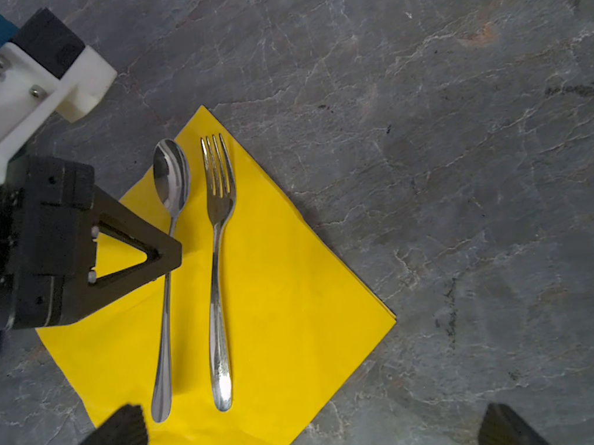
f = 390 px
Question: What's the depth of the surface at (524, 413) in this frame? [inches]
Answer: Maybe 7.8 inches.

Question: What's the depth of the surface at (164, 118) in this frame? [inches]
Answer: Maybe 12.2 inches.

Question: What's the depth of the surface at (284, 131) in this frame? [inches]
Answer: Maybe 10.6 inches.

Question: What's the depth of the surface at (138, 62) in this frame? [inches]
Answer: Maybe 13.0 inches.

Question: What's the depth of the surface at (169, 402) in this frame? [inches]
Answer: Maybe 10.3 inches.

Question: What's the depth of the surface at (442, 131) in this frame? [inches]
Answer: Maybe 9.2 inches.

